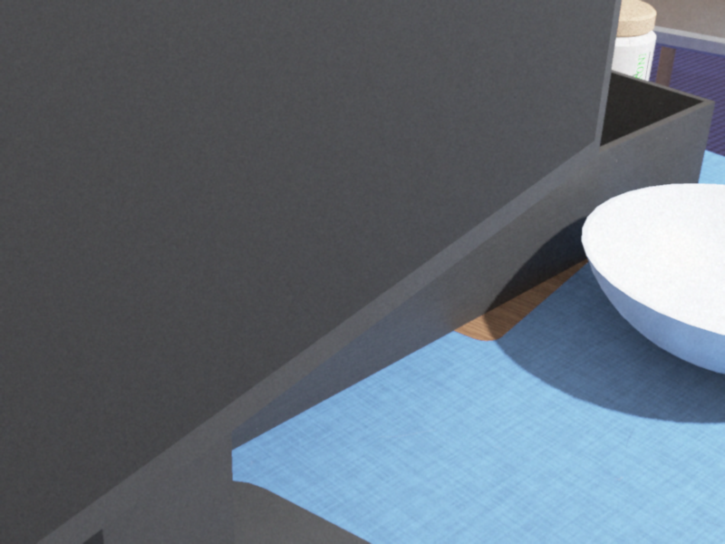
The distance of the surface at x=295, y=52 from the surface at x=700, y=195 is about 447 millimetres.
Given the surface at x=316, y=313 and the surface at x=295, y=52, the farther one from the lens is the surface at x=316, y=313.
In the real scene, the surface at x=65, y=542 and the surface at x=599, y=64 are separated by 317 millimetres, point to point.
The estimated distance from the surface at x=225, y=447 to the surface at x=106, y=539 is 51 millimetres.
Seen from the camera, the surface at x=106, y=539 lies at a depth of 309 millimetres.
Relative to the camera, the surface at x=225, y=447 sits at a depth of 345 millimetres.
